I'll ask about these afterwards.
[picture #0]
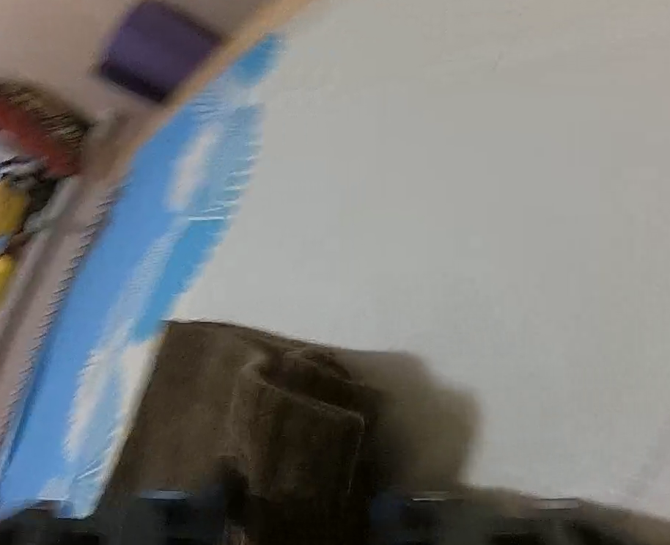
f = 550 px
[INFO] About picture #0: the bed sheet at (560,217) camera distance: 14.7 cm
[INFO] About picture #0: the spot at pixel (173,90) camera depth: 120.4 cm
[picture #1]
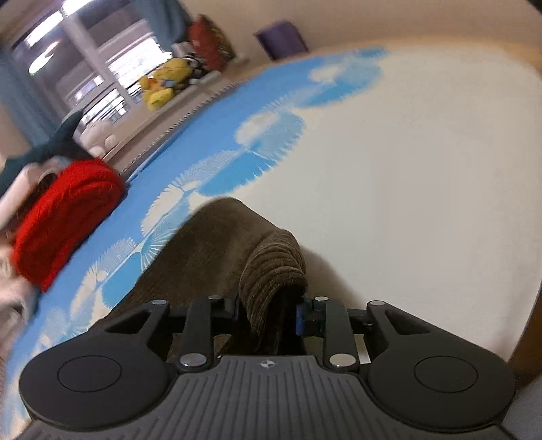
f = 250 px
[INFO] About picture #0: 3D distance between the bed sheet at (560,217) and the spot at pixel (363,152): 13.5 cm
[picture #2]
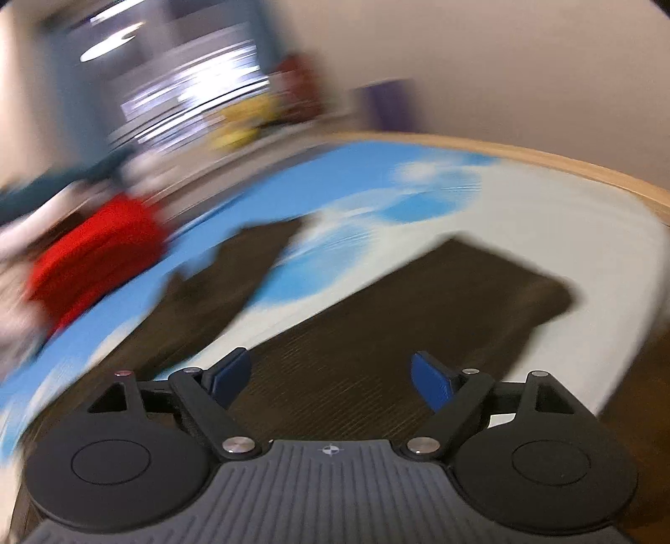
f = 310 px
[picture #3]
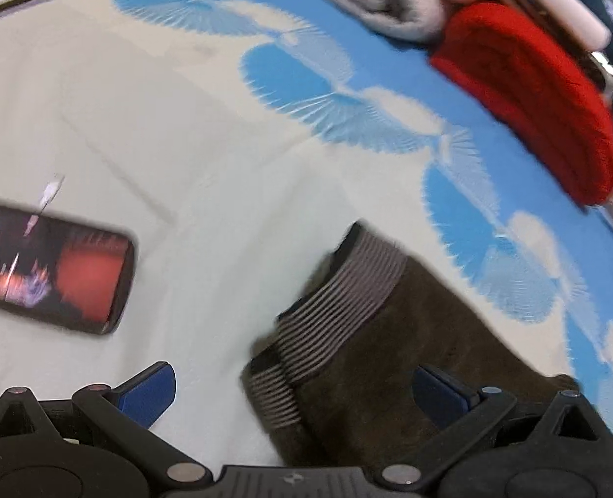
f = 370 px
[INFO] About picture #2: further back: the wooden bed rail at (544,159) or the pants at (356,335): The wooden bed rail
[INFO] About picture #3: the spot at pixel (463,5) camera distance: 65.8 cm
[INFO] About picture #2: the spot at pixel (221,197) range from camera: 121.1 cm
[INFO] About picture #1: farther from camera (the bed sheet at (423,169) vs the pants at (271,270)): The bed sheet
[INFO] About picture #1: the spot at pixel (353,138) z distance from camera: 35.6 cm
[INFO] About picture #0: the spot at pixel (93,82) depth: 133.7 cm
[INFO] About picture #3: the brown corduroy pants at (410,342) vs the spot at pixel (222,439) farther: The brown corduroy pants at (410,342)
